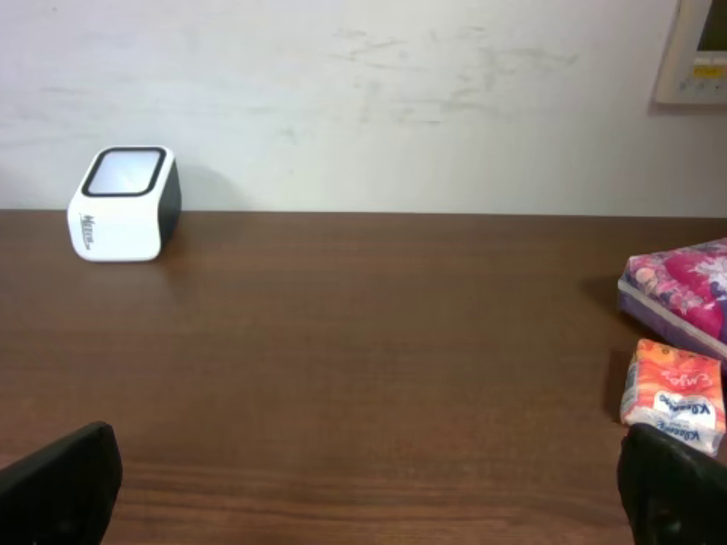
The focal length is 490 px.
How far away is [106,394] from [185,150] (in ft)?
1.138

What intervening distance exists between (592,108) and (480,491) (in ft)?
1.582

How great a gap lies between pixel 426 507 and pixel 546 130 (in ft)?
1.565

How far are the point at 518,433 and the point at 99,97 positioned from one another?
1.874ft

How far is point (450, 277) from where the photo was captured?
1.647ft

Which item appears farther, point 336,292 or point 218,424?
point 336,292

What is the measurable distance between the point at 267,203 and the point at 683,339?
473 millimetres

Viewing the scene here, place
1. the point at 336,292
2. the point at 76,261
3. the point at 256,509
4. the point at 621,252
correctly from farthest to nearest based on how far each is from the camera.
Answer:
the point at 621,252
the point at 76,261
the point at 336,292
the point at 256,509

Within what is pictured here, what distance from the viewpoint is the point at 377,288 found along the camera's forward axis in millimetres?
482

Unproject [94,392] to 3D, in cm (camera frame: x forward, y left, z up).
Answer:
(35.1, 19.3, -8.7)

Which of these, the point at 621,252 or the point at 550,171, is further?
the point at 550,171

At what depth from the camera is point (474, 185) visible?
0.625 meters

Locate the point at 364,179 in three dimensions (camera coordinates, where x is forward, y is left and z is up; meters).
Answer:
(0.621, -0.001, 0.117)

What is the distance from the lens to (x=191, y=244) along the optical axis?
1.812ft

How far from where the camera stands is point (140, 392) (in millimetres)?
352

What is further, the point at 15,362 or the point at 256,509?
the point at 15,362

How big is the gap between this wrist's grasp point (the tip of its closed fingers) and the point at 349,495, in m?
0.211

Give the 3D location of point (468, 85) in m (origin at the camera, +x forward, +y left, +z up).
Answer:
(0.567, -0.122, 0.217)

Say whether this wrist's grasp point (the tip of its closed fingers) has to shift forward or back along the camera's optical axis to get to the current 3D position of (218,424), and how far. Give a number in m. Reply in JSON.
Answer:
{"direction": "forward", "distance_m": 0.233}

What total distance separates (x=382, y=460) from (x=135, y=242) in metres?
0.350

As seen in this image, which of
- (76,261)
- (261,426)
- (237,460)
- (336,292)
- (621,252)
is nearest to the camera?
(237,460)

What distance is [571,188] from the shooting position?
0.629m

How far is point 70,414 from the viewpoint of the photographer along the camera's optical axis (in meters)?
0.332

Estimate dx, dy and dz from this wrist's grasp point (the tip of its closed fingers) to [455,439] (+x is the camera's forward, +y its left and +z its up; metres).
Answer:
(0.225, -0.060, -0.074)

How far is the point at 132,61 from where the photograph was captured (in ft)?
1.806

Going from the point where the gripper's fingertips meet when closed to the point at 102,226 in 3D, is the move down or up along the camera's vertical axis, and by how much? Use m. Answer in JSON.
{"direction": "up", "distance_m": 0.081}

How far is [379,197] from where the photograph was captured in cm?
63.2
